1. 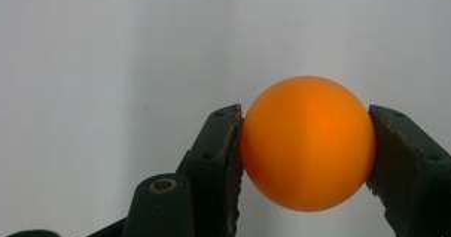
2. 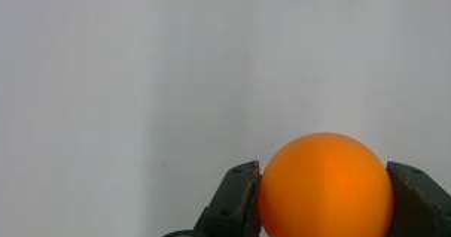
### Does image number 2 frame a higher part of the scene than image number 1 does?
yes

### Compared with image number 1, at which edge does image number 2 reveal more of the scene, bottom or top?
top

